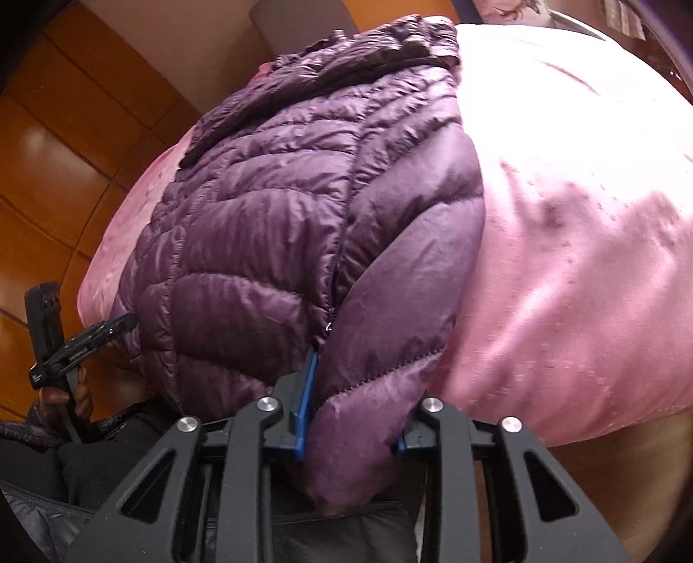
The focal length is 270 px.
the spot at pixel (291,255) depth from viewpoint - 5.0 in
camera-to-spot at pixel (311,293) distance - 4.6 in
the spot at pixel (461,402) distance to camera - 3.9 in
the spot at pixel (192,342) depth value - 5.8 in
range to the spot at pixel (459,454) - 2.2 in
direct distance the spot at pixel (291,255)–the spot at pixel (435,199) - 2.8 in
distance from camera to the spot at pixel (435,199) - 3.9 in
